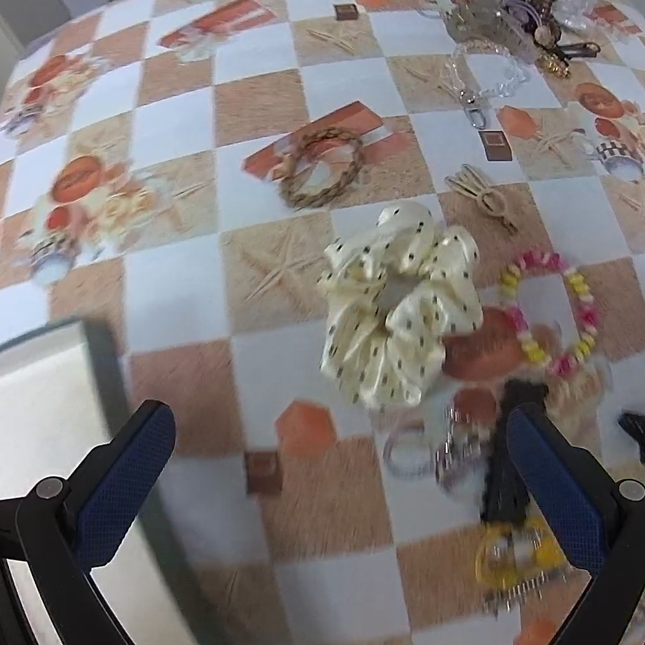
Q: How wide is the cream dotted scrunchie from the gripper's point of view?
A: 7.1 centimetres.
